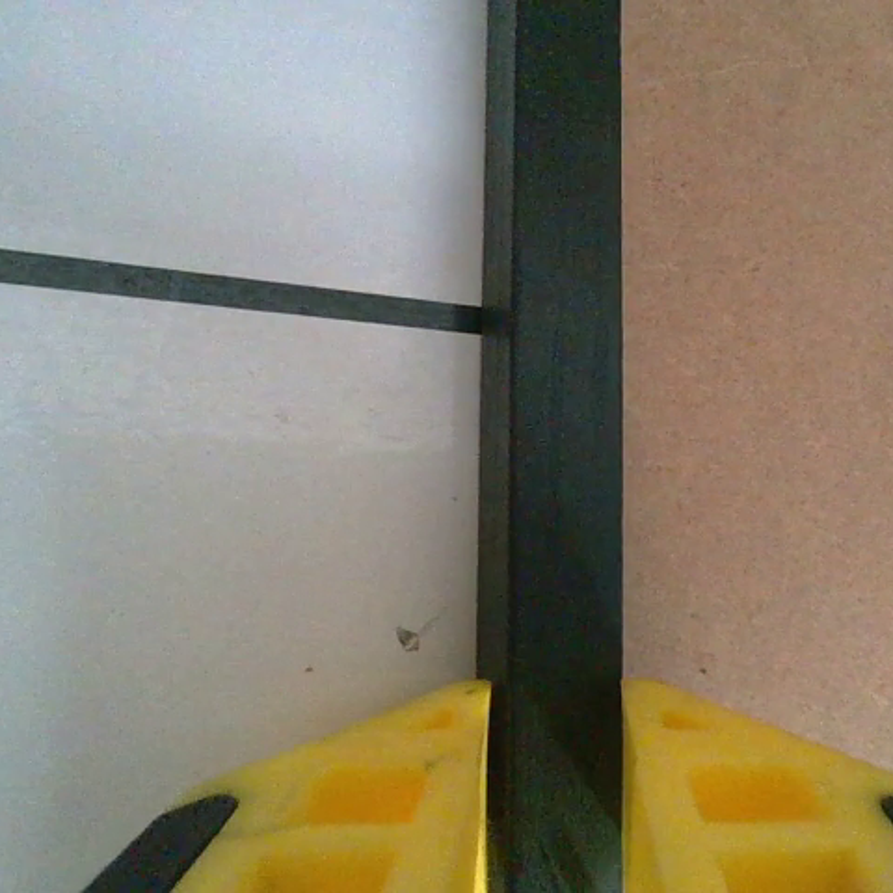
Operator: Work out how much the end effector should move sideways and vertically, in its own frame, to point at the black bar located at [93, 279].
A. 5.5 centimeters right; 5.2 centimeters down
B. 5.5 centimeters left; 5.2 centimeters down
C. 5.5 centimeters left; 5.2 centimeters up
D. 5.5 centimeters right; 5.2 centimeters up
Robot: C
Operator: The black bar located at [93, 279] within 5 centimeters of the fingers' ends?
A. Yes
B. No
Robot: B
